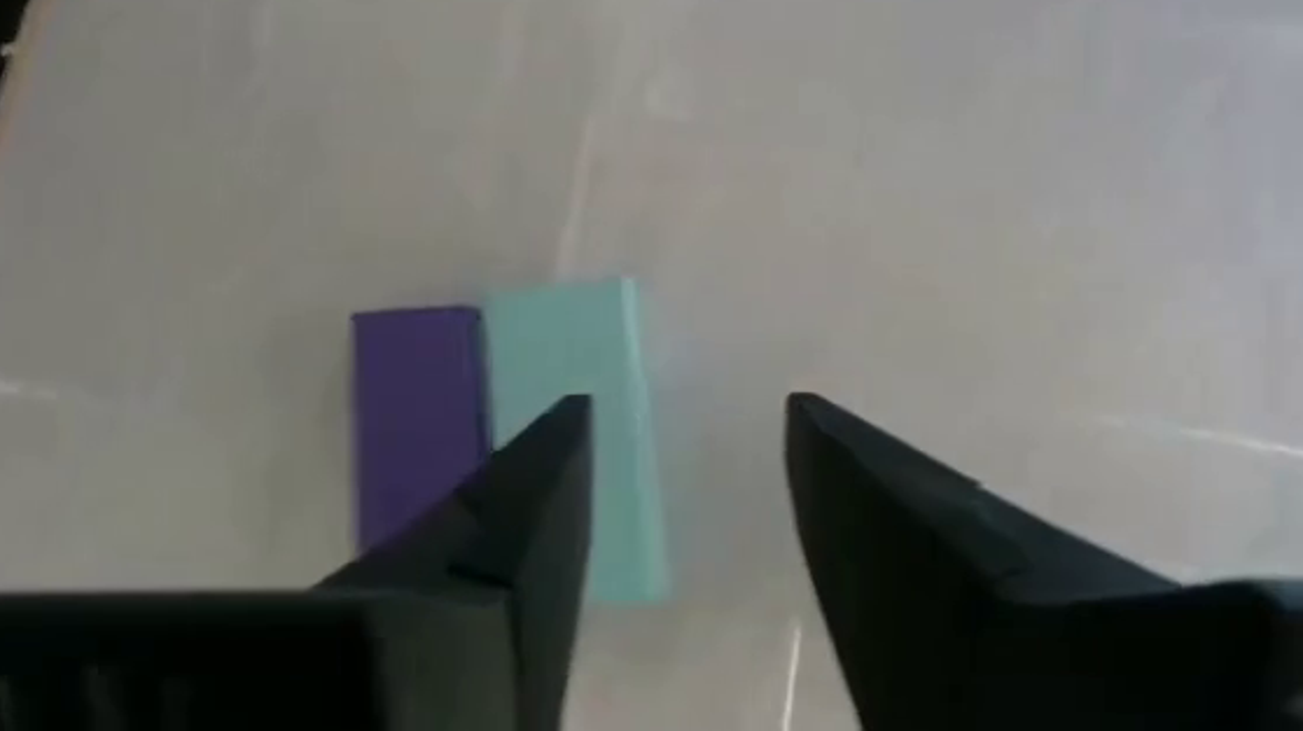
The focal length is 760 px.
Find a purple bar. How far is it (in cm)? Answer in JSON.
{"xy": [416, 416], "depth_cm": 14.1}
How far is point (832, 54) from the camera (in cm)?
17.5
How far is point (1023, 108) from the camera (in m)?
0.173
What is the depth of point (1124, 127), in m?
0.173
